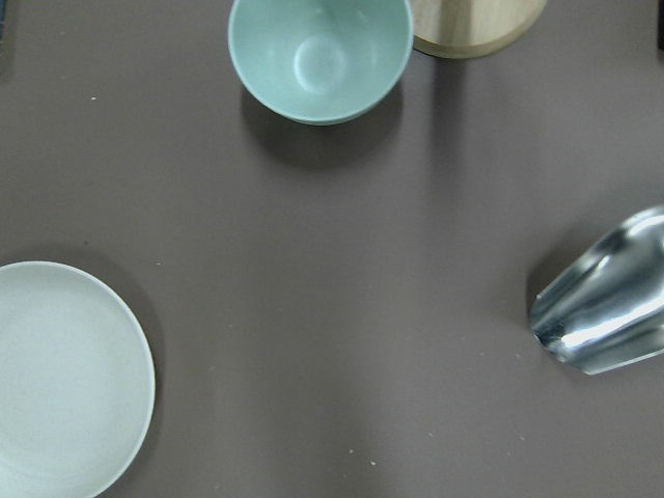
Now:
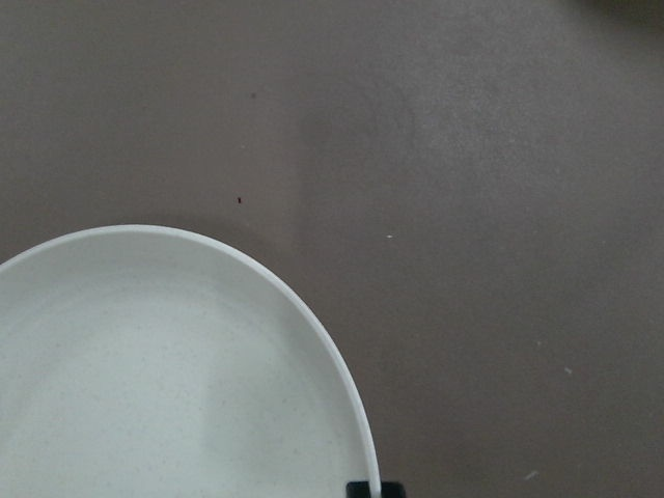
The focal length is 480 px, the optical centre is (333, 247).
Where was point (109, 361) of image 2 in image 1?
[22, 323]
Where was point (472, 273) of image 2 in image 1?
[193, 282]
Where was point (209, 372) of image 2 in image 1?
[72, 328]
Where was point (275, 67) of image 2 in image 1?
[101, 167]
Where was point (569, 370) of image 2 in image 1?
[229, 326]
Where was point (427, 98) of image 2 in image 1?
[178, 191]
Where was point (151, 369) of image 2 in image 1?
[44, 327]
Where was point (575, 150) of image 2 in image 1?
[243, 224]
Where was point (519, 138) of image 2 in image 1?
[219, 216]
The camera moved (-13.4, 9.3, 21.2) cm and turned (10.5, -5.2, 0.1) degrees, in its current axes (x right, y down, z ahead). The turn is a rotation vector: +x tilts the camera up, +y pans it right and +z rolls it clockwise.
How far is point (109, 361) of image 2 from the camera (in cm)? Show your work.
In image 1: (22, 323)
Lens distortion: small
Corrected for the turn = (22, 323) rotated by (-10.5, 5.2, -0.1) degrees = (68, 411)
Parallax in y = 411 - 361 = 50 px
Pixels from centre = 411 - 247 = 164 px
Depth = (focal length · move down - pixels from centre · move ahead) / parallax = (480 · 9.3 - 164 · 21.2) / 50 = (4464 - 3476.8) / 50 = 987.2 / 50 = 19.7 cm
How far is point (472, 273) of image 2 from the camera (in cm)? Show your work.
In image 1: (193, 282)
Lens distortion: small
Corrected for the turn = (193, 282) rotated by (-10.5, 5.2, -0.1) degrees = (236, 371)
Parallax in x = 236 - 472 = -236 px
Pixels from centre = 236 - 333 = -97 px
Depth = (focal length · move right - pixels from centre · move ahead) / parallax = (480 · (-13.4) - (-97) · 21.2) / (-236) = (-6432 - (-2056.4)) / (-236) = -4375.6 / (-236) = 18.5 cm
